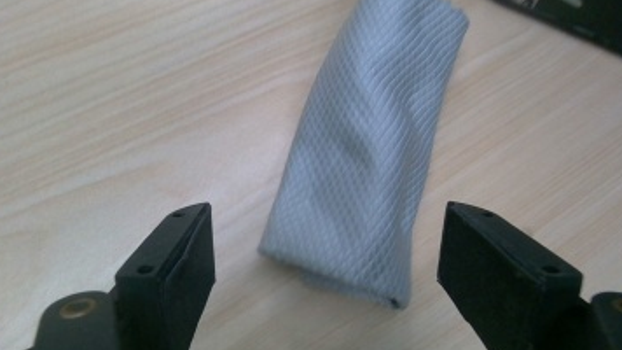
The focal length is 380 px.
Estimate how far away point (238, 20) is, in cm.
17.6
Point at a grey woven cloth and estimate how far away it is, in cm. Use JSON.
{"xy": [339, 226], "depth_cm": 13.7}
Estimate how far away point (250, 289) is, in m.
0.146
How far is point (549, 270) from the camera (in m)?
0.070
